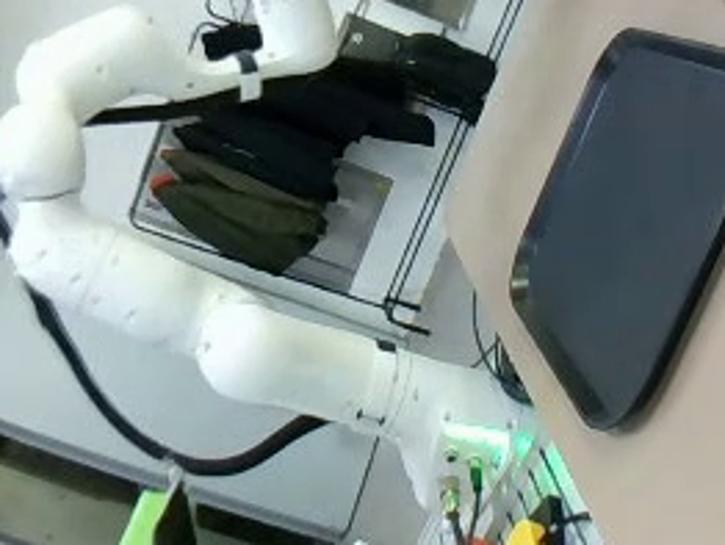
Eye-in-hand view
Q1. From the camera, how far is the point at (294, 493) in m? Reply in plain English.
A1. Looking through the camera, the point at (294, 493) is about 4.98 m away.

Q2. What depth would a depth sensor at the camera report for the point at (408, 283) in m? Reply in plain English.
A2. The point at (408, 283) appears at a camera distance of 4.65 m.

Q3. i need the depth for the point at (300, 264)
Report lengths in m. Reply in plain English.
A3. The point at (300, 264) sits 4.63 m from the camera.

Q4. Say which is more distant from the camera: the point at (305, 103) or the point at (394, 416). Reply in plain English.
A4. For the point at (305, 103) versus the point at (394, 416), the deeper object is the point at (305, 103).

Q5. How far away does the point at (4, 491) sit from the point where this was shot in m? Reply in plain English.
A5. Seen from the camera, the point at (4, 491) lies at a depth of 4.51 m.

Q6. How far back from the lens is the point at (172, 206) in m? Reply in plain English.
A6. In this image, the depth of the point at (172, 206) is roughly 4.23 m.

